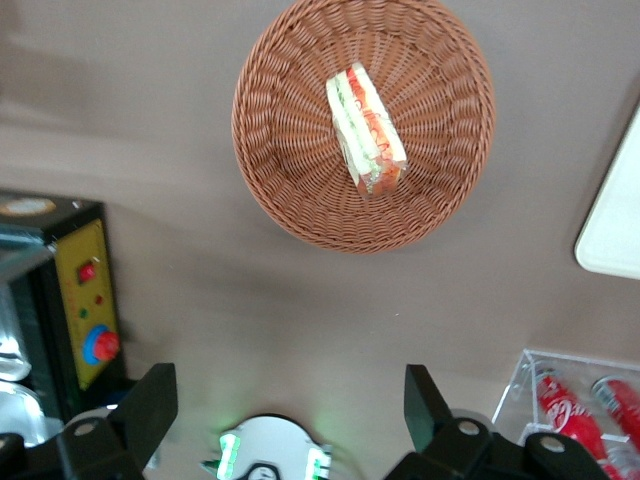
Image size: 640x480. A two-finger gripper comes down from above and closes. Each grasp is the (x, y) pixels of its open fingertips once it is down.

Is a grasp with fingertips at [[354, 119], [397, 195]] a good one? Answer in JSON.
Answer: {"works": false, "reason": "slips"}

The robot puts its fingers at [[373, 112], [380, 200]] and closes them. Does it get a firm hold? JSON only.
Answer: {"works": false, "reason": "slips"}

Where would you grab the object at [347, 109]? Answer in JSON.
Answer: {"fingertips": [[332, 159], [412, 116]]}

